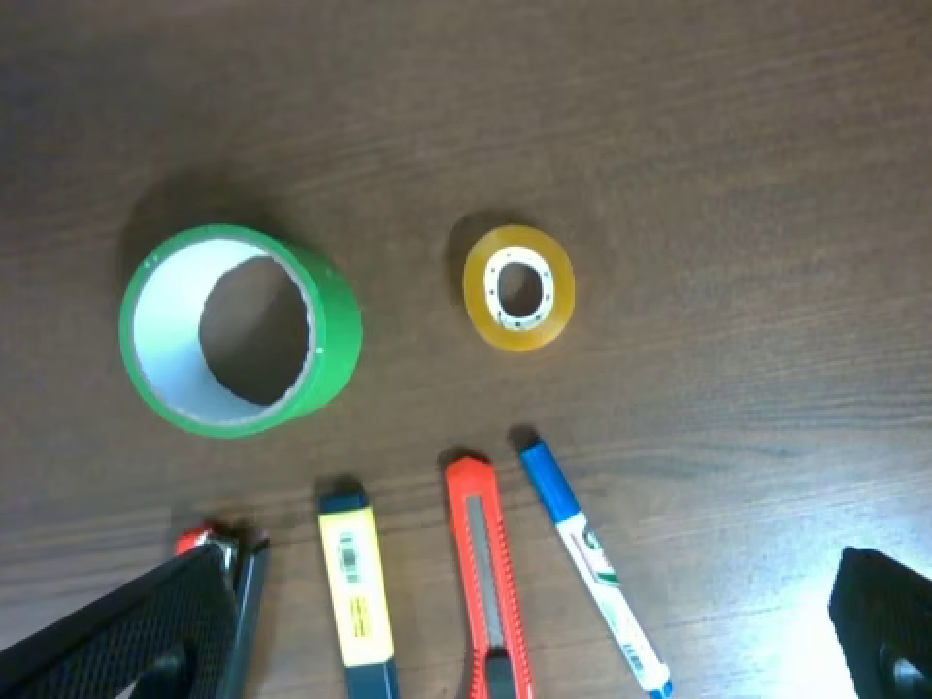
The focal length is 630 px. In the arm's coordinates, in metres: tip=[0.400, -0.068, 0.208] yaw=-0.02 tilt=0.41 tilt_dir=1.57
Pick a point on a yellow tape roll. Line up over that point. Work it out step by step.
Yellow tape roll: at (515, 243)
Where the gripper would land: (544, 412)
Gap right in the picture ≈ -0.014 m
Gap up in the picture ≈ 0.080 m
Picture right, in the arm's axes = (cos(yaw), sin(yaw)) = (cos(-0.02), sin(-0.02)) = (1.000, -0.020)
Picture up, in the arm's axes = (-sin(yaw), cos(yaw)) = (0.020, 1.000)
Move = gap right × picture right + gap up × picture up = -0.014 × (1.000, -0.020) + 0.080 × (0.020, 1.000) = (-0.012, 0.080) m
Goal = tip + move = (0.400, -0.068) + (-0.012, 0.080) = (0.388, 0.012) m
Distance to move = √((-0.012)² + 0.080²) = 0.081 m
Already lined up (within 0.02 m)? 0.081 ≥ 0.02, so no
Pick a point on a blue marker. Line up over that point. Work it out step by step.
Blue marker: at (546, 474)
Where the gripper would land: (544, 412)
Gap right in the picture ≈ 0.001 m
Gap up in the picture ≈ -0.028 m
Picture right, in the arm's axes = (cos(yaw), sin(yaw)) = (cos(-0.02), sin(-0.02)) = (1.000, -0.020)
Picture up, in the arm's axes = (-sin(yaw), cos(yaw)) = (0.020, 1.000)
Move = gap right × picture right + gap up × picture up = 0.001 × (1.000, -0.020) + (-0.028) × (0.020, 1.000) = (0.000, -0.028) m
Goal = tip + move = (0.400, -0.068) + (0.000, -0.028) = (0.400, -0.096) m
Distance to move = √(0.000² + (-0.028)²) = 0.028 m
Already lined up (within 0.02 m)? 0.028 ≥ 0.02, so no
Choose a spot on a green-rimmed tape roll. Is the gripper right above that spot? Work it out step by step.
Green-rimmed tape roll: at (183, 268)
Where the gripper would land: (544, 412)
Gap right in the picture ≈ -0.160 m
Gap up in the picture ≈ 0.067 m
Picture right, in the arm's axes = (cos(yaw), sin(yaw)) = (cos(-0.02), sin(-0.02)) = (1.000, -0.020)
Picture up, in the arm's axes = (-sin(yaw), cos(yaw)) = (0.020, 1.000)
Move = gap right × picture right + gap up × picture up = -0.160 × (1.000, -0.020) + 0.067 × (0.020, 1.000) = (-0.159, 0.070) m
Goal = tip + move = (0.400, -0.068) + (-0.159, 0.070) = (0.241, 0.002) m
Distance to move = √((-0.159)² + 0.070²) = 0.174 m
Lined up (within 0.02 m)? 0.174 ≥ 0.02, so no
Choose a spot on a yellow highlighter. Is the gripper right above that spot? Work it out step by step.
Yellow highlighter: at (346, 523)
Where the gripper would land: (544, 412)
Gap right in the picture ≈ -0.095 m
Gap up in the picture ≈ -0.052 m
Picture right, in the arm's axes = (cos(yaw), sin(yaw)) = (cos(-0.02), sin(-0.02)) = (1.000, -0.020)
Picture up, in the arm's axes = (-sin(yaw), cos(yaw)) = (0.020, 1.000)
Move = gap right × picture right + gap up × picture up = -0.095 × (1.000, -0.020) + (-0.052) × (0.020, 1.000) = (-0.096, -0.050) m
Goal = tip + move = (0.400, -0.068) + (-0.096, -0.050) = (0.304, -0.118) m
Distance to move = √((-0.096)² + (-0.050)²) = 0.108 m
Lined up (within 0.02 m)? 0.108 ≥ 0.02, so no
